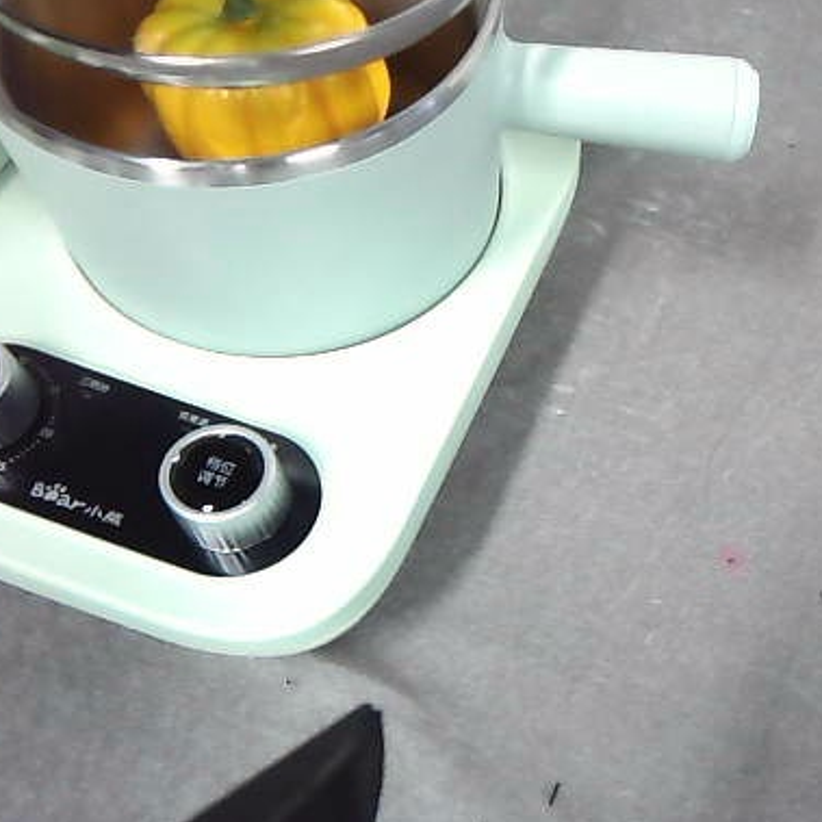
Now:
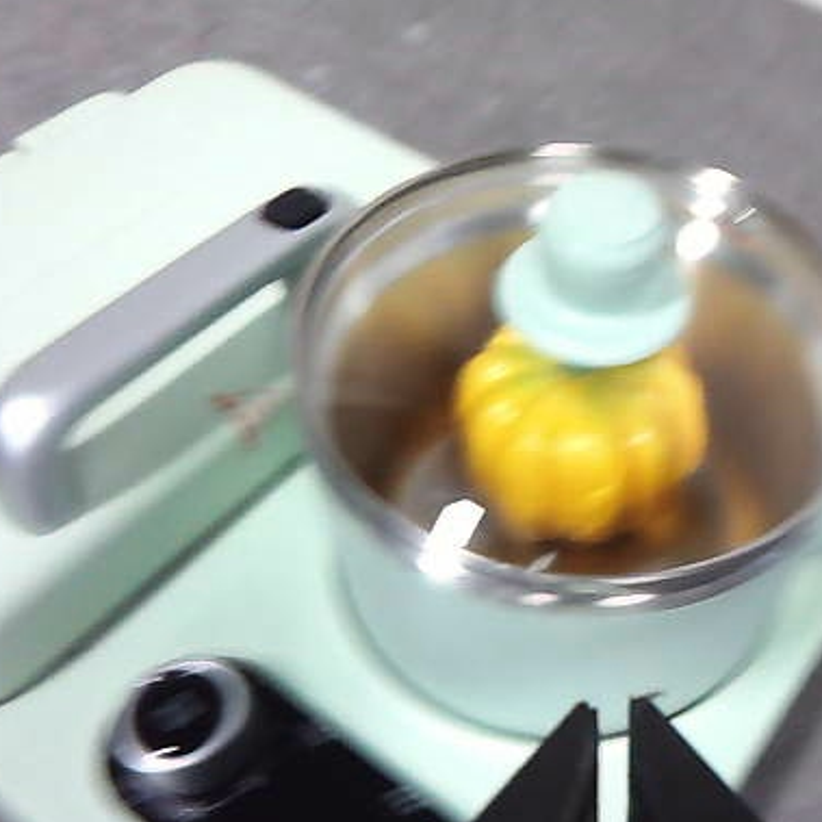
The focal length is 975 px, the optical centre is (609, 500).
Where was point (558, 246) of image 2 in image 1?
out of view
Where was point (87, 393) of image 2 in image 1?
out of view
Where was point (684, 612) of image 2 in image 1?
[373, 164]
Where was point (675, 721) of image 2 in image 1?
[419, 318]
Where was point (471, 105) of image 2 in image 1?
out of view
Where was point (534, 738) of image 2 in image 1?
[291, 356]
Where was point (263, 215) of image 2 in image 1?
out of view
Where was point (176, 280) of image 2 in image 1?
out of view
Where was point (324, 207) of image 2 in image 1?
out of view
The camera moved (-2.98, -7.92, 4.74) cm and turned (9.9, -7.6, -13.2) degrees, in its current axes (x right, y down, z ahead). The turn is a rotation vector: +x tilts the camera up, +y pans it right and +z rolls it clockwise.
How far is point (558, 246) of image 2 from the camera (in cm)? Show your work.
In image 1: out of view, so can't triangulate
Estimated depth ~ 23.5 cm
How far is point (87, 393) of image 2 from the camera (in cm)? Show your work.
In image 1: out of view, so can't triangulate
Estimated depth ~ 26.5 cm
